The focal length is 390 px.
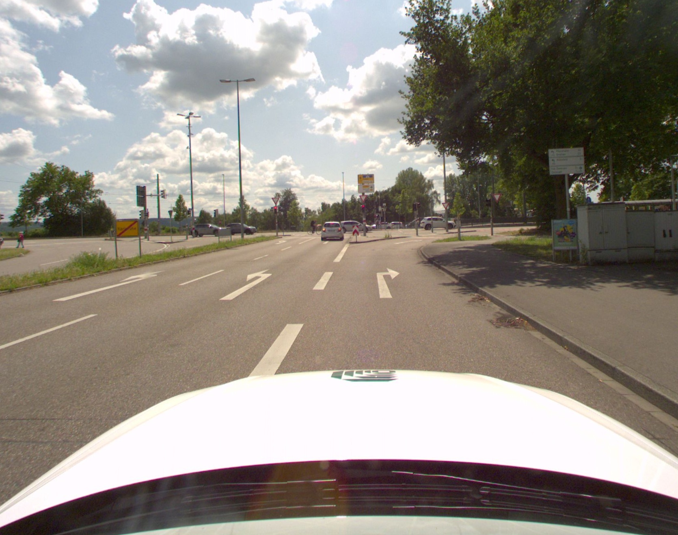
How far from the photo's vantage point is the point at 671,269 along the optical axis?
8860 millimetres

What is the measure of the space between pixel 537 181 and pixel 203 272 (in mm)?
29823

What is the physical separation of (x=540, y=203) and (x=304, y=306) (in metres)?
32.1

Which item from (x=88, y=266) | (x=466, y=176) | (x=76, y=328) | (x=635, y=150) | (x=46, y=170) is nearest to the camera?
(x=76, y=328)

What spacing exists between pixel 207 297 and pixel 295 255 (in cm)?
981

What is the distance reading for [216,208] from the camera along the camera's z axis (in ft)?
182

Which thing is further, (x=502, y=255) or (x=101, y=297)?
(x=502, y=255)

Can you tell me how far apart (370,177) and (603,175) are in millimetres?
21267

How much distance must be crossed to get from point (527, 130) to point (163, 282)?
38.8ft

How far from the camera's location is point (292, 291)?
350 inches

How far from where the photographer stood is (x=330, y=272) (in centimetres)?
1167

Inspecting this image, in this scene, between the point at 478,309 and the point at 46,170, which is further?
the point at 46,170

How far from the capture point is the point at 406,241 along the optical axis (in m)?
27.4

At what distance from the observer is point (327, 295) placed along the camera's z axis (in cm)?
809

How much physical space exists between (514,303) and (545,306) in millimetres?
473

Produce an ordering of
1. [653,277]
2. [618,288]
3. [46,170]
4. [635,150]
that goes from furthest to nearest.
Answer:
1. [46,170]
2. [635,150]
3. [653,277]
4. [618,288]

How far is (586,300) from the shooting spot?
6.35m

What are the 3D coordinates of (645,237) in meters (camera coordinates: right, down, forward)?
(8.10, -0.77, 9.99)

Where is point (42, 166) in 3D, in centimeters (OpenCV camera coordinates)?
(-5692, -1940, 7698)

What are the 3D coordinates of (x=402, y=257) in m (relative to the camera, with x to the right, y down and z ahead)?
(2.62, -0.41, 15.89)

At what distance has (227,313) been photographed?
6.73m

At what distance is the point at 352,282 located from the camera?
9891 mm
